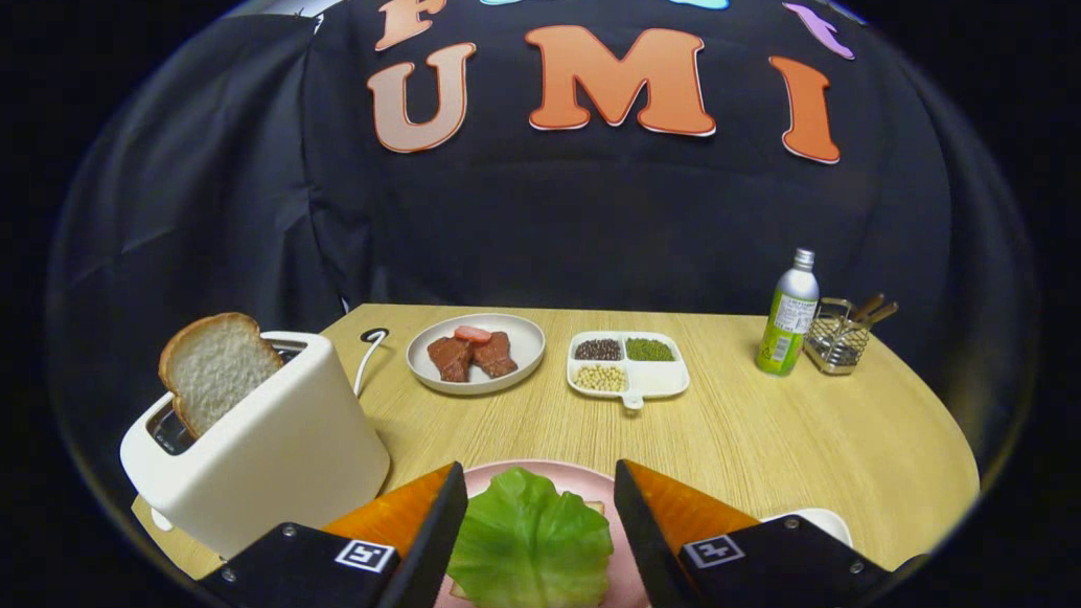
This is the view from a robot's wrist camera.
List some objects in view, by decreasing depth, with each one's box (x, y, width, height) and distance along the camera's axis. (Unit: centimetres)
1. orange letter: [367, 43, 109, 110], 67.3 cm
2. white divided plate: [407, 313, 139, 82], 55.3 cm
3. brown meat piece: [474, 331, 45, 47], 49.3 cm
4. brown meat piece: [428, 337, 45, 45], 47.9 cm
5. white divided plate: [567, 331, 123, 79], 43.4 cm
6. green bottle: [756, 248, 64, 129], 36.0 cm

